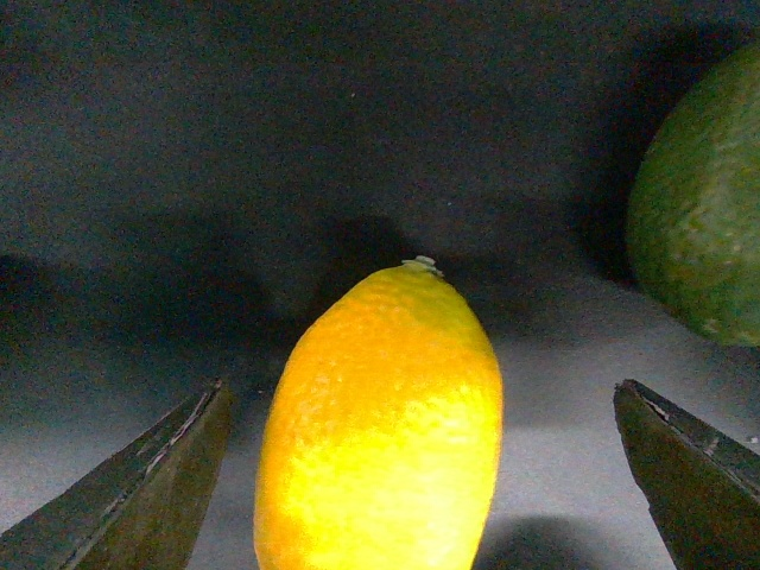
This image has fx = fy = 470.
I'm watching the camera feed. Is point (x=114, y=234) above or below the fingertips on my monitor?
Above.
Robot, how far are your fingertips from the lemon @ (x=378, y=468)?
23 mm.
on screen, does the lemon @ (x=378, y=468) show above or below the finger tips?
Below.
